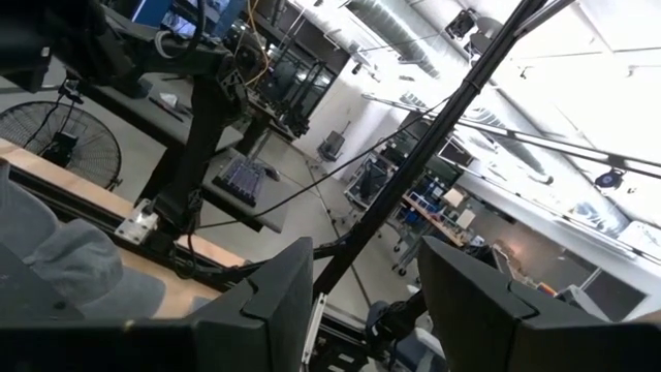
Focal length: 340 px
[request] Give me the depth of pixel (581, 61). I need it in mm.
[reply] 3329mm
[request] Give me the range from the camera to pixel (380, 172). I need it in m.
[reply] 5.75m
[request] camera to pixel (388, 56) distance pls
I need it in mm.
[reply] 5432mm
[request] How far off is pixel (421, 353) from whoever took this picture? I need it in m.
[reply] 1.68m
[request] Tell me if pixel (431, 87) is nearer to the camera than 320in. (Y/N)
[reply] Y
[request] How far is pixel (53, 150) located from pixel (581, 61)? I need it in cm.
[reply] 440cm
